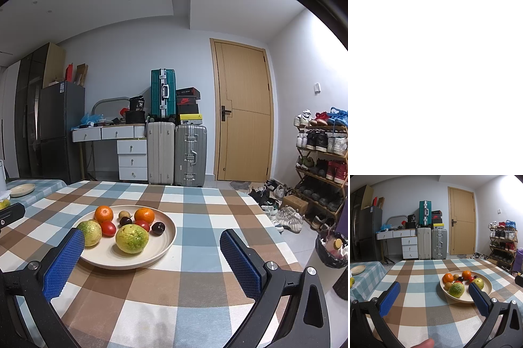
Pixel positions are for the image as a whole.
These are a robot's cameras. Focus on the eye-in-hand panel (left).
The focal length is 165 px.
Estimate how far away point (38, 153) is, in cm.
211.7
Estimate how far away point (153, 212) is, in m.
0.360
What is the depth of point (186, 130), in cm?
188.0
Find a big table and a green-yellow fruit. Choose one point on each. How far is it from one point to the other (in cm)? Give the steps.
Big table: at (171, 307), depth ~ 15.8 cm
Green-yellow fruit: at (131, 238), depth ~ 24.3 cm
Gap across the image ~ 8.6 cm
Depth gap = 24.3 - 15.8 = 8.5 cm
Total distance = sqrt(gap across the image**2 + depth gap**2) = sqrt(8.6**2 + 8.5**2) = 12.1 cm
